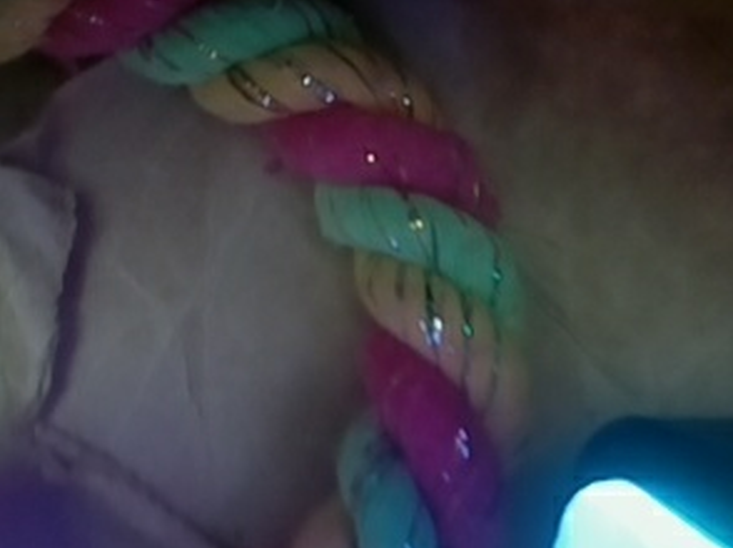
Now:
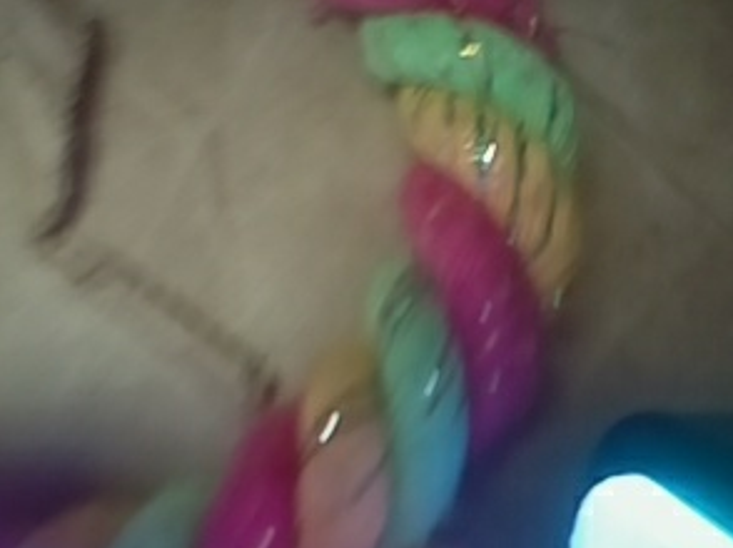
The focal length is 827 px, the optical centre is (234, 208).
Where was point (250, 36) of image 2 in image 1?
[228, 209]
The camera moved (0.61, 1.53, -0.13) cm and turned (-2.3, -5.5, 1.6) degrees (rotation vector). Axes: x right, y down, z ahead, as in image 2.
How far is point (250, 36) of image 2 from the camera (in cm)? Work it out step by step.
Match in image 1: (228, 209)
Lens distortion: small
Without the rotation = (228, 209) rotated by (2.3, 5.5, -1.6) degrees = (307, 175)
Disparity in y = 175 - 36 = 139 px
Pixels from centre = 175 - 208 = -33 px
Depth = (focal length * move down - pixels from centre * move ahead) / disparity = (827 * 1.53 - (-33) * (-0.13)) / 139 = (1265.31 - 4.29) / 139 = 1261.02 / 139 = 9.1 cm
